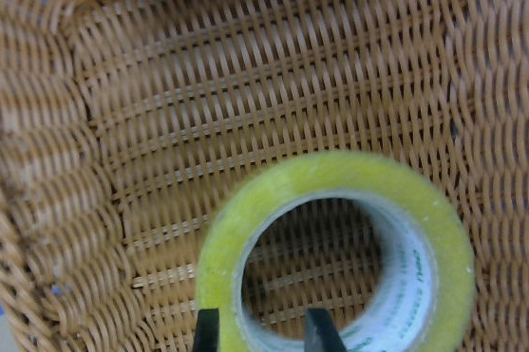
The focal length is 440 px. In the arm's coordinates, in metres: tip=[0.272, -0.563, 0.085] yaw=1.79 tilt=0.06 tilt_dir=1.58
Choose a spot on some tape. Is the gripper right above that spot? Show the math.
Tape: at (411, 324)
Going straight down, the gripper lands at: (250, 271)
Gap right in the picture ~ 0.065 m
Gap up in the picture ~ -0.009 m
Picture right, in the arm's axes = (cos(yaw), sin(yaw)) = (cos(1.79), sin(1.79)) = (-0.217, 0.976)
Picture up, in the arm's axes = (-sin(yaw), cos(yaw)) = (-0.976, -0.217)
Move = gap right * picture right + gap up * picture up = 0.065 * (-0.217, 0.976) + (-0.009) * (-0.976, -0.217) = (-0.005, 0.065) m
Target = tip + move = (0.272, -0.563) + (-0.005, 0.065) = (0.267, -0.498) m
Length of the move = sqrt((-0.005)**2 + 0.065**2) = 0.065 m
Lined up (within 0.02 m)? 0.065 >= 0.02, so no
